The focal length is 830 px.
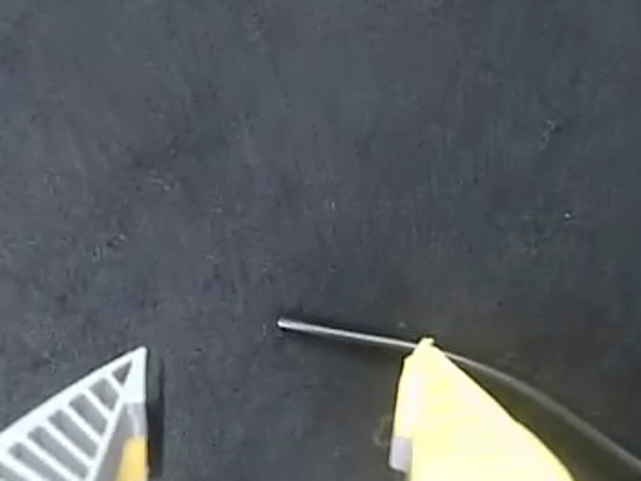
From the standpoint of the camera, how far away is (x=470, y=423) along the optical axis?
115 mm

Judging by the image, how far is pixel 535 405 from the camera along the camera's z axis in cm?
18.4

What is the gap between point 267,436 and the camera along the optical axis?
180mm

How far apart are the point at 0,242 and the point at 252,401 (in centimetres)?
6.5

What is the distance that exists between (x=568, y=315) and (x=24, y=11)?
0.435ft

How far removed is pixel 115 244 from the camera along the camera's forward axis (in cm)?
17.7

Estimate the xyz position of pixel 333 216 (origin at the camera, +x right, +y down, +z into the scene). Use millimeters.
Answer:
(3, -5, 180)

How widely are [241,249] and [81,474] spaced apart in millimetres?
87

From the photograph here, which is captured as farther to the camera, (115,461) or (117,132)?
(117,132)

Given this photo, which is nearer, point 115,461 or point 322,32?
point 115,461

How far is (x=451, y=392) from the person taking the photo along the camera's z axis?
123 mm

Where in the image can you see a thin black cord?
(340, 333)

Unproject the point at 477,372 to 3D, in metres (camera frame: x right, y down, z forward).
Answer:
(0.033, 0.028, 0.183)

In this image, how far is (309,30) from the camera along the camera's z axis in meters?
0.178

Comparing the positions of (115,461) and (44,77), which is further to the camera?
(44,77)

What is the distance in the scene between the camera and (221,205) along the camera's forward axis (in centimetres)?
17.8

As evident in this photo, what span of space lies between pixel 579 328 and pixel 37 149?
0.399ft

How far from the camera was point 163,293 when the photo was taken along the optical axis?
17.8 centimetres
